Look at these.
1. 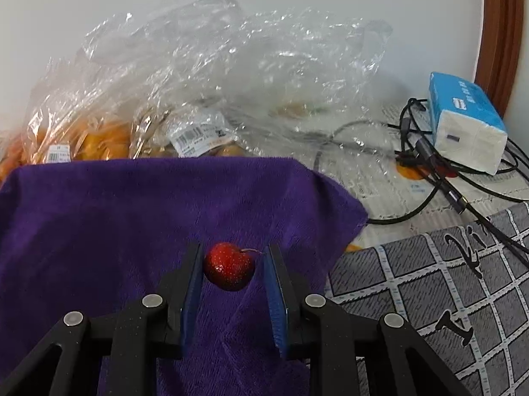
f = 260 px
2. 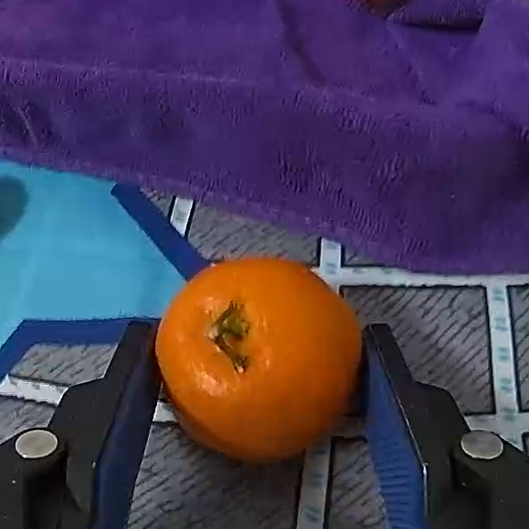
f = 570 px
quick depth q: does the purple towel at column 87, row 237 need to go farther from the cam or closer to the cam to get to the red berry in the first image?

closer

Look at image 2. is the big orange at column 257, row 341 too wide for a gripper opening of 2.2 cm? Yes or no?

yes

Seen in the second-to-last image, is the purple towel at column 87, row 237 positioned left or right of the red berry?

left

